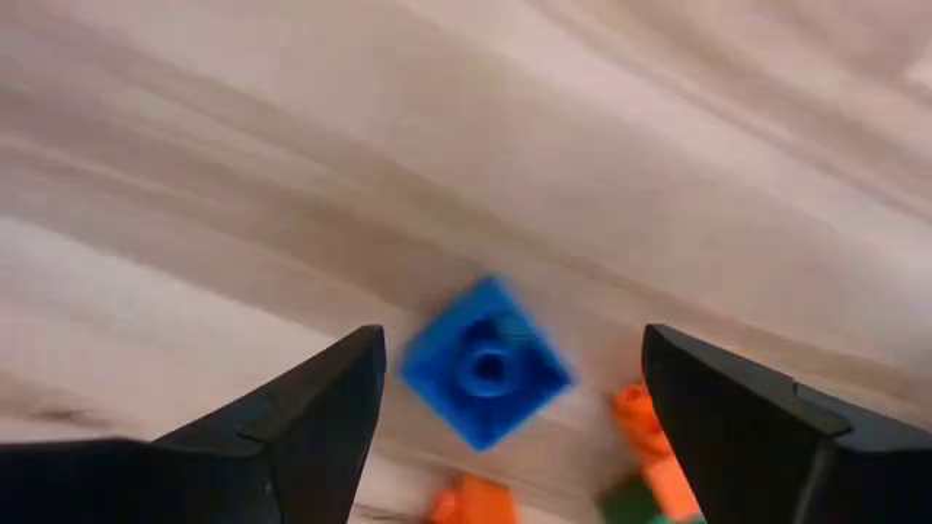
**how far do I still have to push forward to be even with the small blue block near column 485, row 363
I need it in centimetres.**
The small blue block near column 485, row 363: 2.4 cm.

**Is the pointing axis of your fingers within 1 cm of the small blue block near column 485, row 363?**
No.

